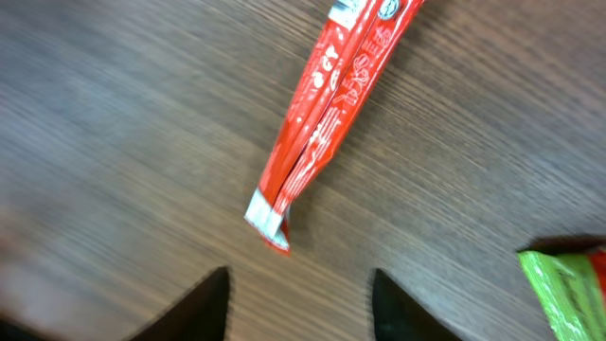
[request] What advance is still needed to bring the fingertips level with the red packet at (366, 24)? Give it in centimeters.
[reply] 5.1 cm.
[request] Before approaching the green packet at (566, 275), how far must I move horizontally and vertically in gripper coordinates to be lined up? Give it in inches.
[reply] Go 4.9 in to the right and 1.3 in down.
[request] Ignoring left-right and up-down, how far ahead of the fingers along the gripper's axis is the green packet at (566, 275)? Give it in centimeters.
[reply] 3.7 cm or so.
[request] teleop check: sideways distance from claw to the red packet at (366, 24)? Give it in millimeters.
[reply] About 24 mm to the right, I think.
